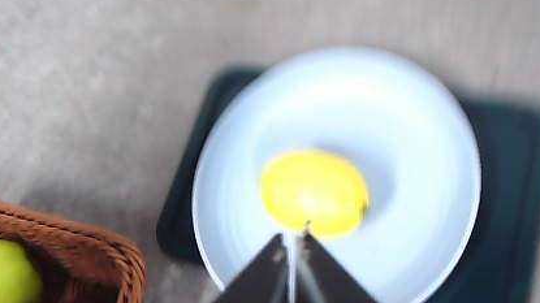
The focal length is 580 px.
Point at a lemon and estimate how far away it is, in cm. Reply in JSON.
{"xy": [315, 189], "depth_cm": 36.1}
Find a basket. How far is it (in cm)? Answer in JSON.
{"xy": [90, 265], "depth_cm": 42.6}
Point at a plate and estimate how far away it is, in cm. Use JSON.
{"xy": [364, 104], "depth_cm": 42.1}
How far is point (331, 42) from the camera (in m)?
0.47
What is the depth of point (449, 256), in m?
0.35
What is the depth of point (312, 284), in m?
0.10
